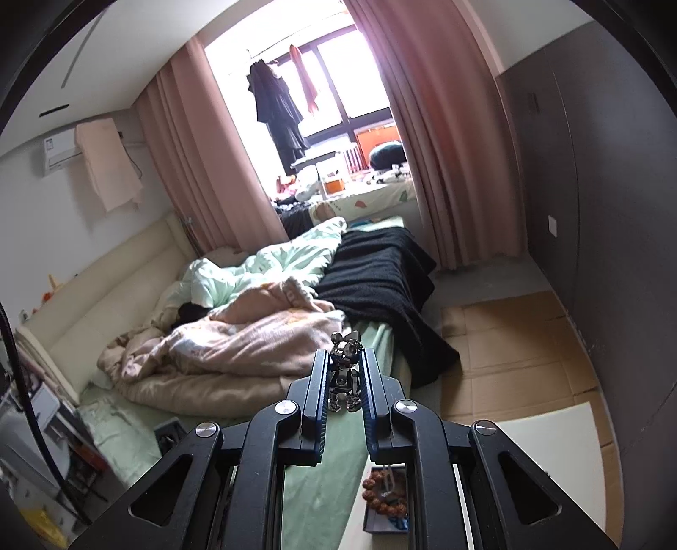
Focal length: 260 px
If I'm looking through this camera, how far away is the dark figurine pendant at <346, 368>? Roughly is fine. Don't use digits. One hundred fifteen millimetres
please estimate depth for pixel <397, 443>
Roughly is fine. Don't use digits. Sixty-six millimetres
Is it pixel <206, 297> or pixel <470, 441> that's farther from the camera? Pixel <206, 297>
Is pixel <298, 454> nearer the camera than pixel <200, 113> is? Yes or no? Yes
